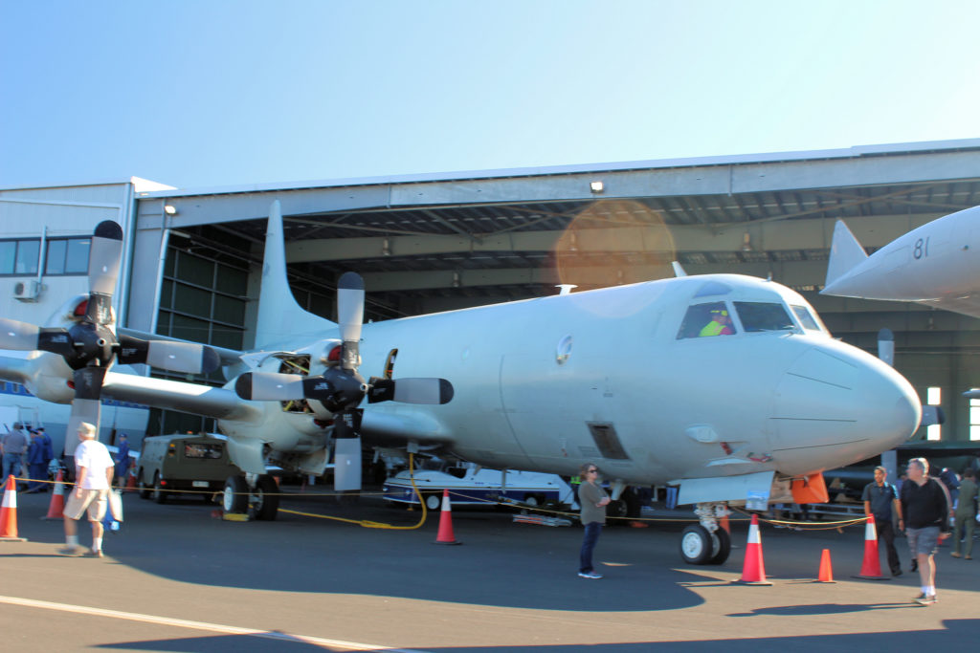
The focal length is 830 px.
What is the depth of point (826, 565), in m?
9.047
